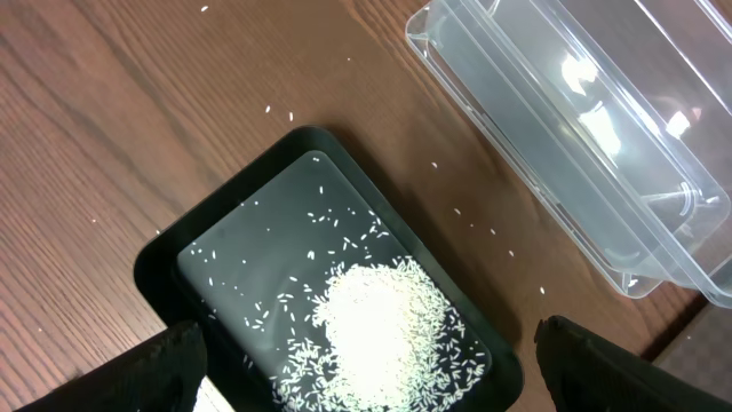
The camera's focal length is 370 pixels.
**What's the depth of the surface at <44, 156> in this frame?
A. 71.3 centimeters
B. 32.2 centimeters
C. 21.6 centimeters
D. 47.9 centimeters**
B.

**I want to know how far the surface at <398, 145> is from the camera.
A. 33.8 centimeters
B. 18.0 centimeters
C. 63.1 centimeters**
A.

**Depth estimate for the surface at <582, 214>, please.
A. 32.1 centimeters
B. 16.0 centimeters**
A.

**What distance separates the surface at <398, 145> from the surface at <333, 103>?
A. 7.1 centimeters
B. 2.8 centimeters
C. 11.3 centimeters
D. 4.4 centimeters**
A.

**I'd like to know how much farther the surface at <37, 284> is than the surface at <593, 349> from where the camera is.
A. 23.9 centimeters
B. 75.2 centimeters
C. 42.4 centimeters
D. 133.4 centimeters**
A.

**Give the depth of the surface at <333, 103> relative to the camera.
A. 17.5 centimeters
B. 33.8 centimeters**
B.

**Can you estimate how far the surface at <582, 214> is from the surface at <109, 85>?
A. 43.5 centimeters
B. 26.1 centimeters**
A.

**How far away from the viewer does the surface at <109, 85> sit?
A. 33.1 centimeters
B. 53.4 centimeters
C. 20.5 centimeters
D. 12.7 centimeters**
A.

